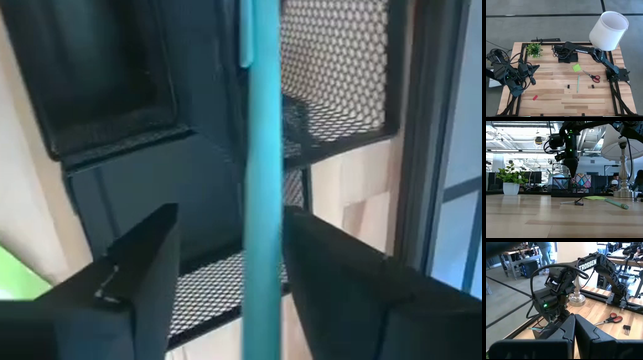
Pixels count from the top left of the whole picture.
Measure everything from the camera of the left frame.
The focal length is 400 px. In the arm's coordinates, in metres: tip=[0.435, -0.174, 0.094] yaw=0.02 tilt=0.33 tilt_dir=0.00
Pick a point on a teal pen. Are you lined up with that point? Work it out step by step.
Teal pen: pixel (263, 147)
Spot straight below the gripper: (232, 218)
Gap right in the image ≈ 0.005 m
Gap up in the image ≈ 0.022 m
Image right, in the arm's axes = (cos(yaw), sin(yaw)) = (cos(0.02), sin(0.02)) = (1.000, 0.020)
Image up, in the arm's axes = (-sin(yaw), cos(yaw)) = (-0.020, 1.000)
Move = gap right × image right + gap up × image up = 0.005 × (1.000, 0.020) + 0.022 × (-0.020, 1.000) = (0.005, 0.022) m
Target = tip + move = (0.435, -0.174) + (0.005, 0.022) = (0.440, -0.152) m
Distance to move = √(0.005² + 0.022²) = 0.023 m
Lined up (within 0.02 m)? 0.023 ≥ 0.02, so no
